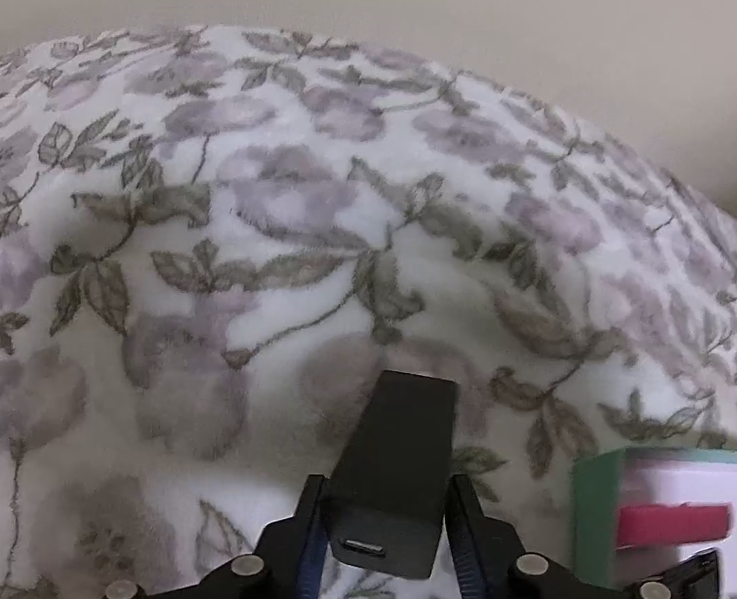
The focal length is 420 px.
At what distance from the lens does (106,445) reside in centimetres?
12.8

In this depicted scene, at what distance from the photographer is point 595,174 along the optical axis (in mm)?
279

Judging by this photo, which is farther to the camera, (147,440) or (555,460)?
(555,460)

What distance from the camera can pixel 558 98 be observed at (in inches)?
13.18

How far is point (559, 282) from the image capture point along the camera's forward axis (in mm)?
207

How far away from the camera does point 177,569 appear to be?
111 mm

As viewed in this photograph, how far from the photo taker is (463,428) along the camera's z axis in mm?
158

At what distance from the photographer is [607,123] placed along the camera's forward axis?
0.343m

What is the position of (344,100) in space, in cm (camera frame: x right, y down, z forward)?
(-1.6, -13.3, 25.6)

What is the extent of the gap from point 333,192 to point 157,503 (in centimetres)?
15.6

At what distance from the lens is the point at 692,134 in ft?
1.062

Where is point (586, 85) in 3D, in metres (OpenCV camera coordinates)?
(0.196, -0.212, 0.319)

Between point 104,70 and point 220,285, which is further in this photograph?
point 104,70

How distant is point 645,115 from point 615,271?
234mm

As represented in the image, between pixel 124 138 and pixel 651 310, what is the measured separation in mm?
335

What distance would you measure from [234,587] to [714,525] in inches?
6.87

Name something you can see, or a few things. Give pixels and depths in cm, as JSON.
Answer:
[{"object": "blanket", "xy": [250, 266], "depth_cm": 17.5}]
